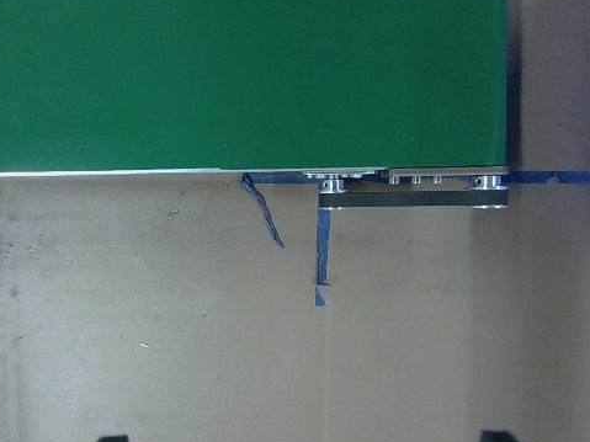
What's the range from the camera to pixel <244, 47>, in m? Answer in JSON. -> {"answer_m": 0.375}
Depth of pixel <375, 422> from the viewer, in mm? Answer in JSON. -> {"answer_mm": 461}
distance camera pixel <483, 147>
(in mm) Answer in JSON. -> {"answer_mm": 384}
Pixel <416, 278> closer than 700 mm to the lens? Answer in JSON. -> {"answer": true}
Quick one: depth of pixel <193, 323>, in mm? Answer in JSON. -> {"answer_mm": 450}
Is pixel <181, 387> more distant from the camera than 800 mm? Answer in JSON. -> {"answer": false}
